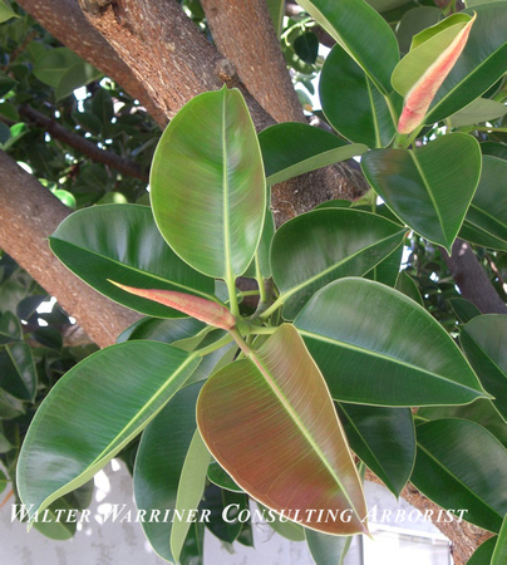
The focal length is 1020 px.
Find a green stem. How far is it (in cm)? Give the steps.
Pixel: (260, 280)
Opposite edges: (255, 254), (264, 303)
Span in the image = √((264 − 255)² + (303 − 254)²) = 50 px
Actual span ≈ 5.2 cm
Distance from the camera = focal length × actual span ÷ span in the image = 1020 × 5.2 ÷ 50 = 106.1 cm
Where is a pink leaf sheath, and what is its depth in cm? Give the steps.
Pixel: (187, 305)
Opposite edges: (109, 280), (235, 320)
Span in the image = √((235 − 109)² + (320 − 280)²) = 132 px
Actual span ≈ 11.8 cm
Distance from the camera = focal length × actual span ÷ span in the image = 1020 × 11.8 ÷ 132 = 91.2 cm
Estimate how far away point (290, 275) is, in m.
1.038
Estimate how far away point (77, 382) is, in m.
0.942
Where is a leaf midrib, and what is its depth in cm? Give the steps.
Pixel: (384, 358)
Opposite edges: (298, 328), (480, 391)
Span in the image = √((480 − 298)² + (391 − 328)²) = 193 px
Actual span ≈ 17.9 cm
Distance from the camera = focal length × actual span ÷ span in the image = 1020 × 17.9 ÷ 193 = 94.6 cm
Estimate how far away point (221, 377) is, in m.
0.915
